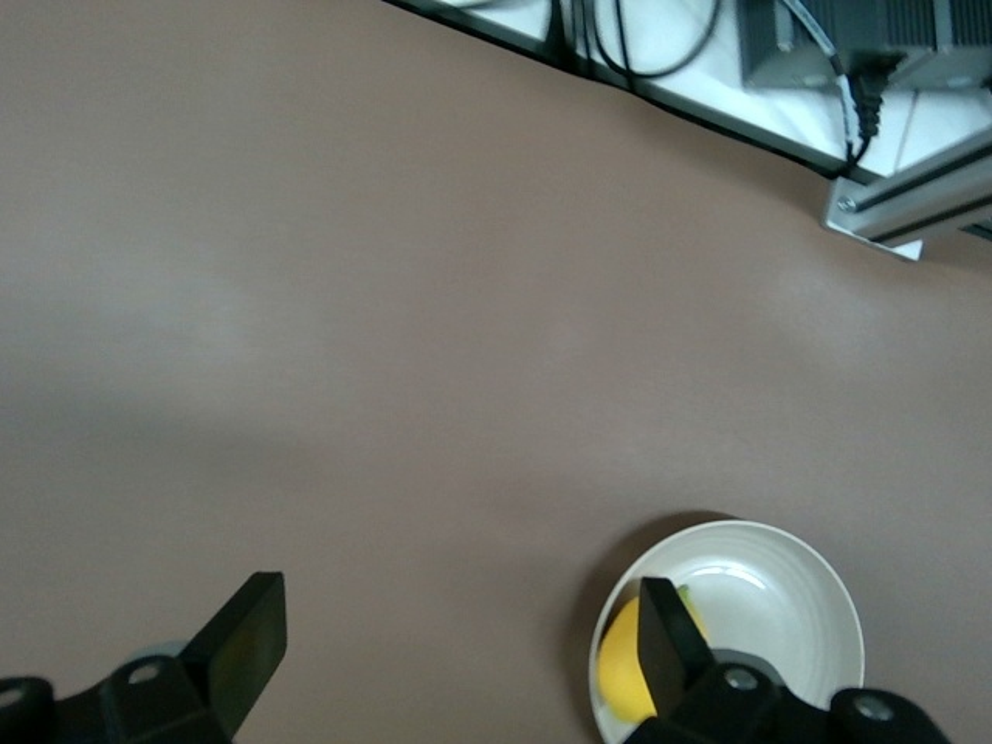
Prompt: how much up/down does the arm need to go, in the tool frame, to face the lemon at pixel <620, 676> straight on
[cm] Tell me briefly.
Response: Approximately 14.2 centimeters down.

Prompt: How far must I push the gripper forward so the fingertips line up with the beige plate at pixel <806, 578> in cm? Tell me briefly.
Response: Something like 24.9 centimeters.

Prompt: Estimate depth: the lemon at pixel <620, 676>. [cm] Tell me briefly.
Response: Around 37.4 centimeters.

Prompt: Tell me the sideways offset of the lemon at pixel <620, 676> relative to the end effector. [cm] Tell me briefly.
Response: 8.5 centimeters to the right.

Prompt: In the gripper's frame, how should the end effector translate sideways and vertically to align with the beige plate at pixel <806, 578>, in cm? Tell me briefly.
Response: Move 22.6 centimeters to the right and 10.1 centimeters down.

